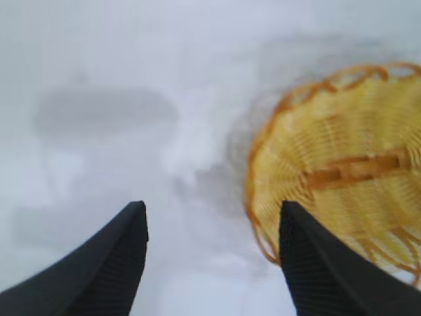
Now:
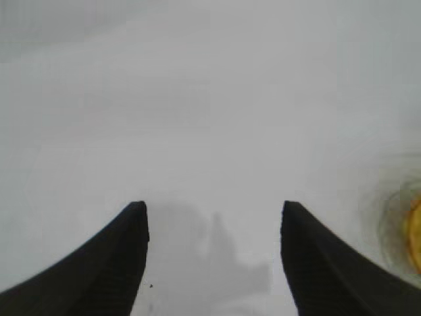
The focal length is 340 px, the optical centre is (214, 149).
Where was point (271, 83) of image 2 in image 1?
out of view
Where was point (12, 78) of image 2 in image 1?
out of view
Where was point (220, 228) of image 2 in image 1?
out of view
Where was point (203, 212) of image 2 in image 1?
out of view
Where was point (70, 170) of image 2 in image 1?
out of view
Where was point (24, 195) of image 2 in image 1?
out of view
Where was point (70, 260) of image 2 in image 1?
on the gripper
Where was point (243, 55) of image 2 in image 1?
out of view
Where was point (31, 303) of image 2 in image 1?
on the gripper
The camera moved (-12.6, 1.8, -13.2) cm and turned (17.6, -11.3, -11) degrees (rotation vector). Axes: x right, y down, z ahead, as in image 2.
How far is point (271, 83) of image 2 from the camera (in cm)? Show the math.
Same point in image 1: out of view, so can't triangulate
Estimated depth ≈ 37.2 cm
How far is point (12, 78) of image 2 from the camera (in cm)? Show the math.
Same point in image 1: out of view, so can't triangulate
Estimated depth ≈ 37.9 cm
